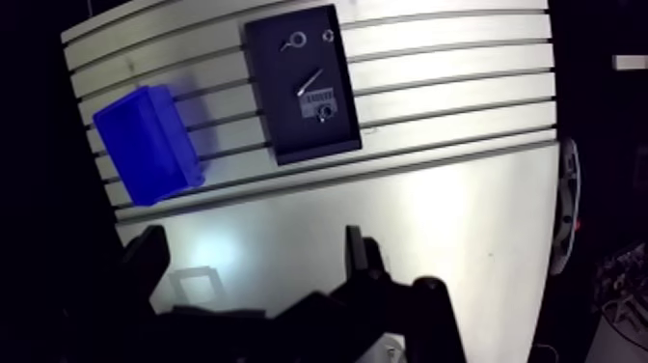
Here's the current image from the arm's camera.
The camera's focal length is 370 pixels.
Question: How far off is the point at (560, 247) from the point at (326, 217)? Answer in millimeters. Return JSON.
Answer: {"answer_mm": 477}

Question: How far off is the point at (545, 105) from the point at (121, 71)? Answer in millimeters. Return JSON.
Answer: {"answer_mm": 695}

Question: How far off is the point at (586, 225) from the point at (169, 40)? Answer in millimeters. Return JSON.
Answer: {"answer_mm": 2144}

